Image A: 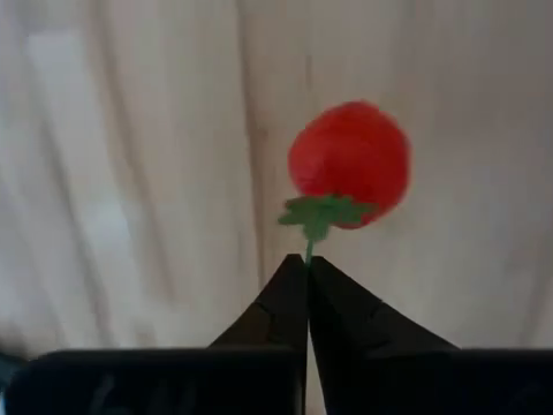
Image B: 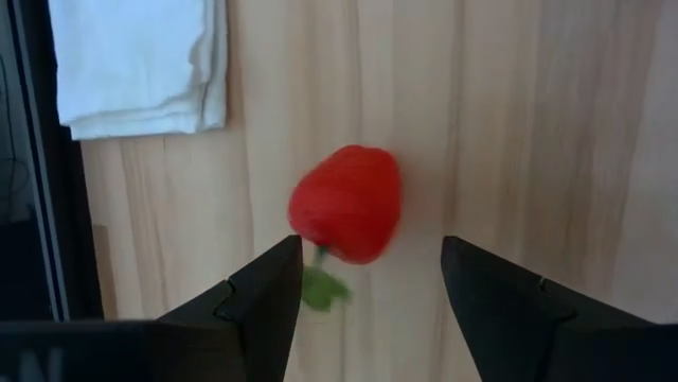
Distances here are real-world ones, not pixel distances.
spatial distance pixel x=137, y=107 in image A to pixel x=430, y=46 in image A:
0.15 metres
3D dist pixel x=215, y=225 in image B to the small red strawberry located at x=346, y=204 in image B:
0.10 metres
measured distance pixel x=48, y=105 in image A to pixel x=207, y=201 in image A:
0.12 metres
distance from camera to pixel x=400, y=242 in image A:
0.18 metres
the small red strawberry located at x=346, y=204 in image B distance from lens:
0.11 metres
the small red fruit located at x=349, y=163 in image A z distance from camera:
0.11 metres
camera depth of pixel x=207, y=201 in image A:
0.21 metres
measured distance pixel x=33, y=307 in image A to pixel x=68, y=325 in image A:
0.04 metres
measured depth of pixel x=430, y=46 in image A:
0.14 metres
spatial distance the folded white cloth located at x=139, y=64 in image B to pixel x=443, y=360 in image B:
0.20 metres
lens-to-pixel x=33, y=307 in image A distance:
0.34 metres
